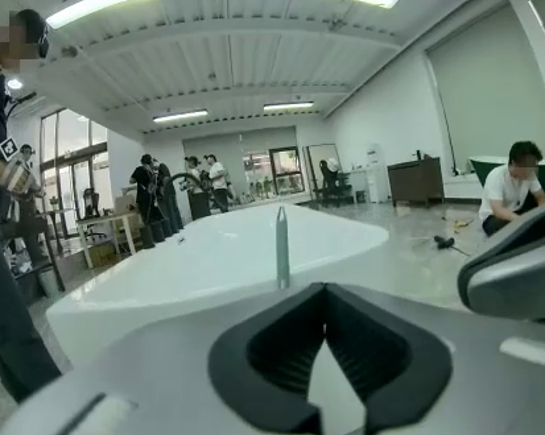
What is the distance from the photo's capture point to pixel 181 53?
2286 millimetres

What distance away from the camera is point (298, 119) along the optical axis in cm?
441.0

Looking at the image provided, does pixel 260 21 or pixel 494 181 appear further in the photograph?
pixel 260 21

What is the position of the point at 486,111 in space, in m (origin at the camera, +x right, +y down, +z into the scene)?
(2.600, -1.301, 1.339)

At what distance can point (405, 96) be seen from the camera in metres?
2.431

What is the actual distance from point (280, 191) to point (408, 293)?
159.72 inches

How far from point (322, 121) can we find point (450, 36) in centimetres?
326.1

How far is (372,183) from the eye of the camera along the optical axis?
3.636 m

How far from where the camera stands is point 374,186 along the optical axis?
360.8 centimetres

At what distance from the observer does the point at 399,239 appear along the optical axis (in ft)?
5.401

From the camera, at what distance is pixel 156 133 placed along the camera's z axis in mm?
4612

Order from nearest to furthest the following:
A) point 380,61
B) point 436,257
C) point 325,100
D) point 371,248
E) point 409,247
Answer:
point 371,248 → point 436,257 → point 409,247 → point 380,61 → point 325,100

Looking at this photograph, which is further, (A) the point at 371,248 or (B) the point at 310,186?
(B) the point at 310,186

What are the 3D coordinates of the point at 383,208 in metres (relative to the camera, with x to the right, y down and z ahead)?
(1.859, -0.114, 3.014)

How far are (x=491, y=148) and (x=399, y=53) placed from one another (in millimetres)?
2240

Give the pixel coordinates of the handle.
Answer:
(281, 247)

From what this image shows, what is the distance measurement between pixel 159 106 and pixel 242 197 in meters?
2.695

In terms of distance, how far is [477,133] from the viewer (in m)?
1.574
